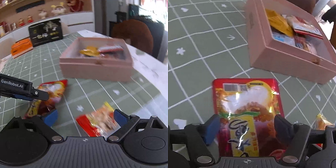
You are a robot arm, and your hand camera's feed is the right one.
the point at (177,57) distance to camera: 7.4 inches
depth offset the pink box at pixel (287,57) relative to the point at (170,96): 2.7 inches
Euclidean the point at (170,96)–the pink box at pixel (287,57): 7.1 inches
